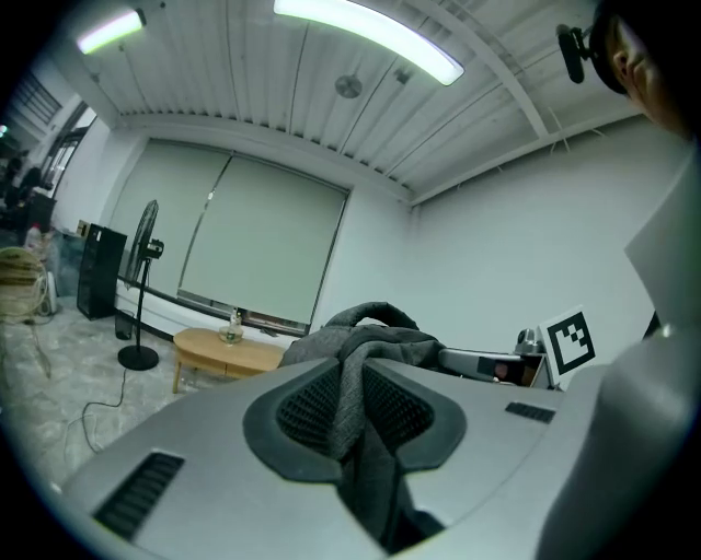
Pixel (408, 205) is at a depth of 288.5 cm.
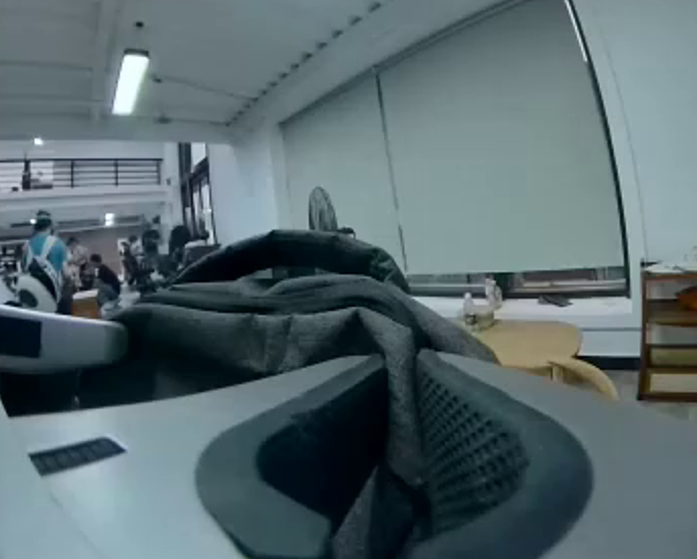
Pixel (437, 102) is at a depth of 241.0 cm.
